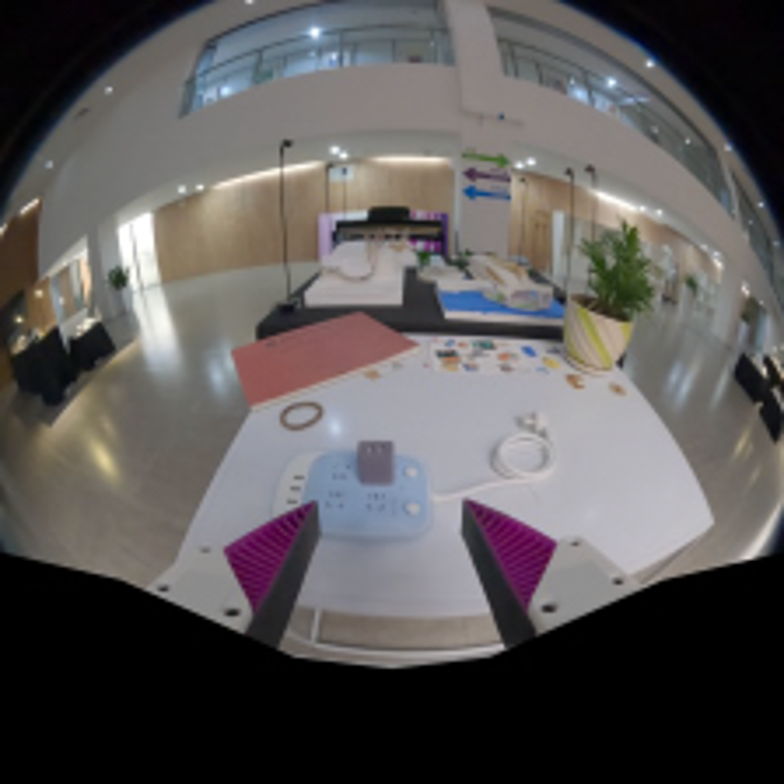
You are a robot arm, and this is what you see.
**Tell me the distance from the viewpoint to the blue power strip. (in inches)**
12.3

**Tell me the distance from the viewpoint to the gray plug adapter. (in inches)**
12.7

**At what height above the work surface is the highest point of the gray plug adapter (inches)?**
3.1

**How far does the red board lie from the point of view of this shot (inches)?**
24.0

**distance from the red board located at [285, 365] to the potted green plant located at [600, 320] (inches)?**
26.2

